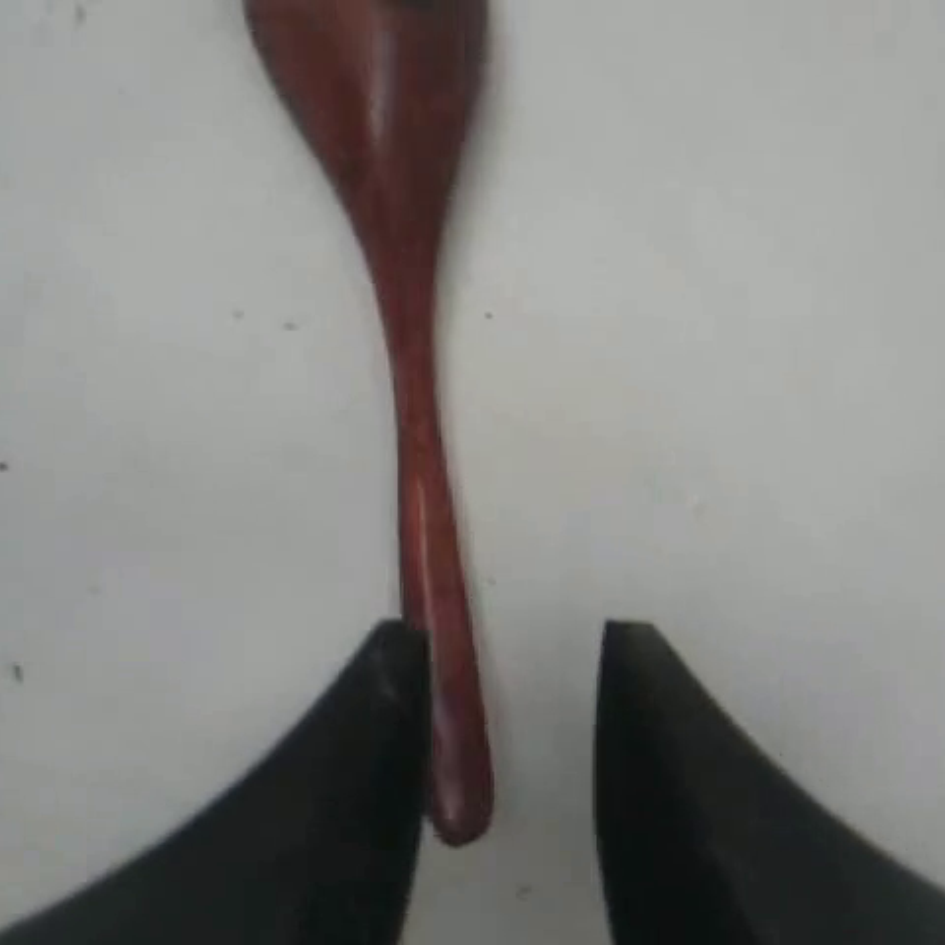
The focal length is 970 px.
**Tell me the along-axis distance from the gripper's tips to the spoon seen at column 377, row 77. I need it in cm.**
4.4 centimetres

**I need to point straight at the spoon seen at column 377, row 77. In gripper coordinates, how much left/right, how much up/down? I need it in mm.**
left: 20 millimetres and up: 71 millimetres

